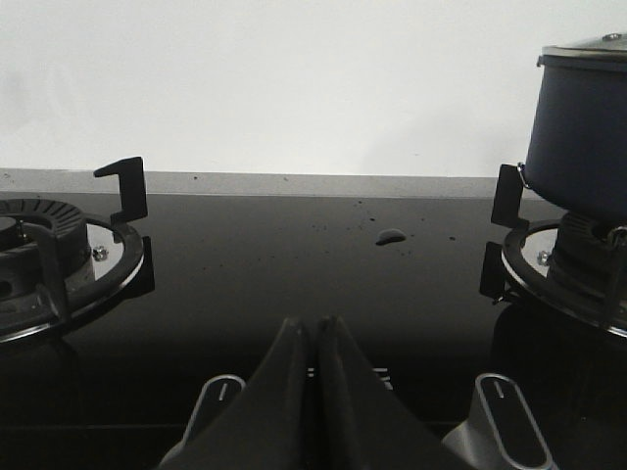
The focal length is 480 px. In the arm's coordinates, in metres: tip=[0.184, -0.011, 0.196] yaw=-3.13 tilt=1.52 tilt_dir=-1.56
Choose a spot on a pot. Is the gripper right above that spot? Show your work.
Pot: at (580, 132)
Going straight down, the gripper lands: below the image
Gap right in the image ≈ 0.152 m
Gap up in the image ≈ 0.177 m
Image right, in the arm's axes = (cos(yaw), sin(yaw)) = (cos(-3.13), sin(-3.13)) = (-1.000, -0.012)
Image up, in the arm's axes = (-sin(yaw), cos(yaw)) = (0.012, -1.000)
Move = gap right × image right + gap up × image up = 0.152 × (-1.000, -0.012) + 0.177 × (0.012, -1.000) = (-0.150, -0.179) m
New position = tip + move = (0.184, -0.011) + (-0.150, -0.179) = (0.034, -0.190) m
Distance to move = √((-0.150)² + (-0.179)²) = 0.234 m
Lined up (within 0.02 m)? 0.234 ≥ 0.02, so no
